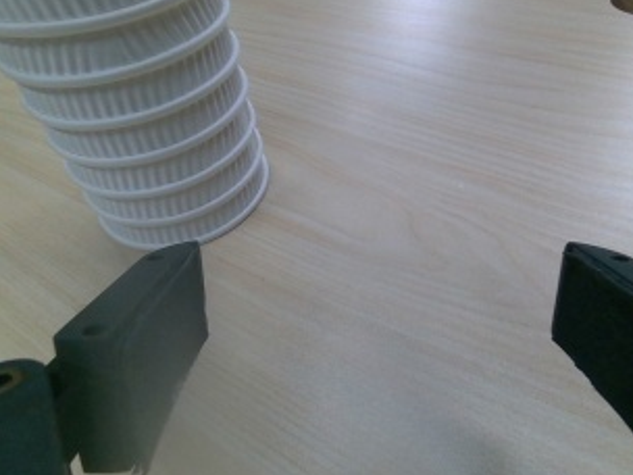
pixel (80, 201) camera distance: 21.8 cm
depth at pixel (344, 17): 32.6 cm
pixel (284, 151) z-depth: 22.8 cm
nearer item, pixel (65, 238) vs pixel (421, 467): pixel (421, 467)
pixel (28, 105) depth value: 15.3 cm
